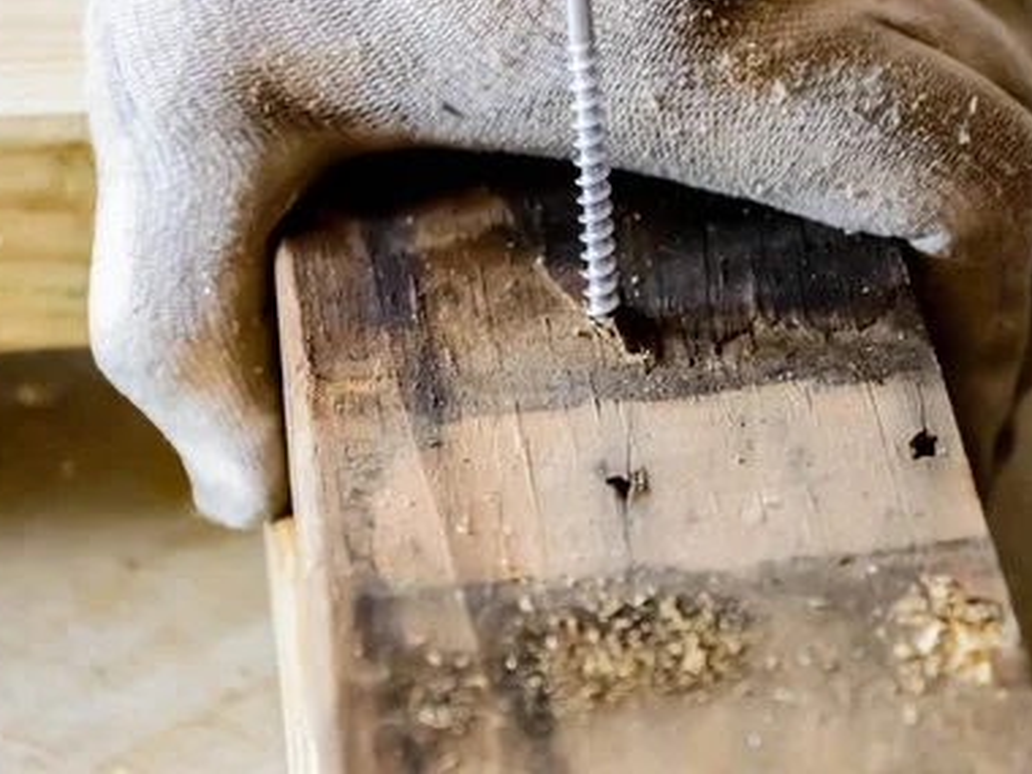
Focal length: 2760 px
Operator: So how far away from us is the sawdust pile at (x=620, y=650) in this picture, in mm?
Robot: The camera is 371 mm from the sawdust pile at (x=620, y=650).
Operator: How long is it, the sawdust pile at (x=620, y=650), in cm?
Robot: I make the sawdust pile at (x=620, y=650) about 3.3 cm.
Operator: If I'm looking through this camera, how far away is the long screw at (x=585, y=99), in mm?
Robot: The depth is 396 mm.
